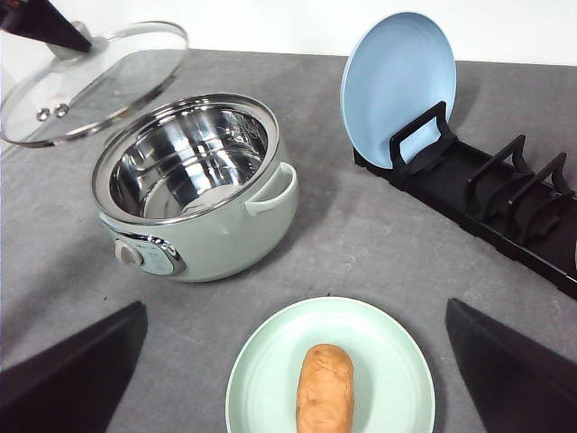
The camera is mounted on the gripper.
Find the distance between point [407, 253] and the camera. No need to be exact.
Close to 0.50 metres.
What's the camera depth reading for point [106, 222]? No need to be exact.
Estimated at 0.47 metres.
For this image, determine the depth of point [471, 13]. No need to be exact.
About 0.69 metres from the camera.
